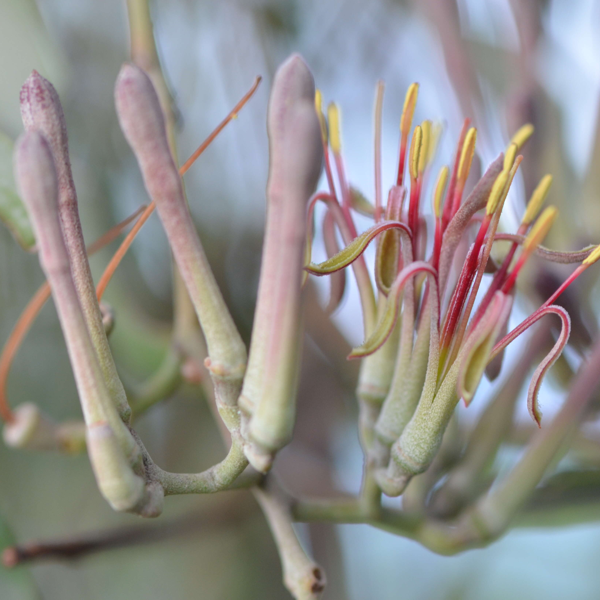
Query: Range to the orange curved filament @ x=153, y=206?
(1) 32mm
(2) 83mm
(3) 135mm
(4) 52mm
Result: 2
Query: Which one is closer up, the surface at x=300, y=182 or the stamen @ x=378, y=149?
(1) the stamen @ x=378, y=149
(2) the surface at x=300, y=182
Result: 2
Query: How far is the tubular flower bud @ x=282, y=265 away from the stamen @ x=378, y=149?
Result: 23mm
